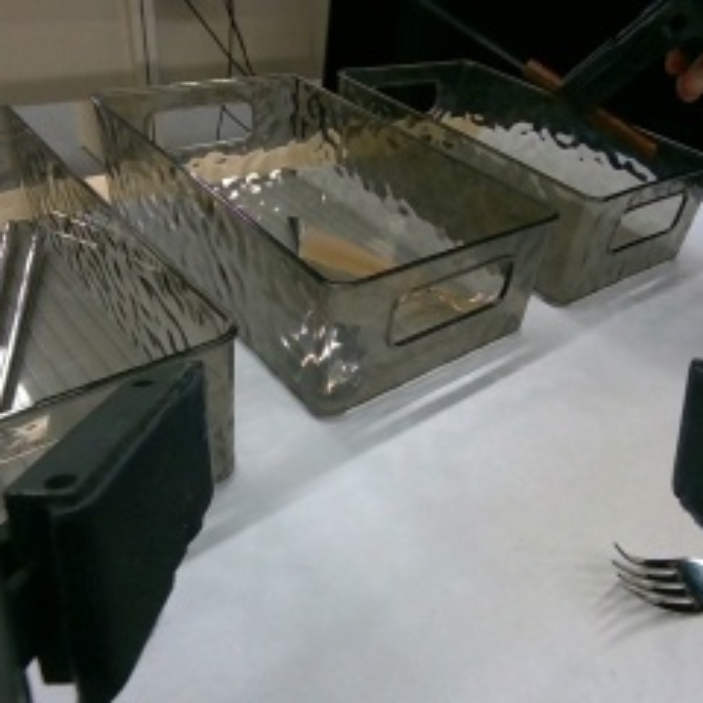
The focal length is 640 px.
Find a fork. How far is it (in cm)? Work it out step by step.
Pixel: (689, 587)
Edges: (674, 609), (682, 557)
Size in pixels = √((682 − 674)² + (609 − 557)²) = 53 px
Actual size ≈ 2.2 cm
Distance = focal length × actual size ÷ size in pixels = 640 × 2.2 ÷ 53 = 26.6 cm
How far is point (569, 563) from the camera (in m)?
0.26
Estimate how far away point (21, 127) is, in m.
0.35
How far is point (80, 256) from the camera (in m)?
0.34
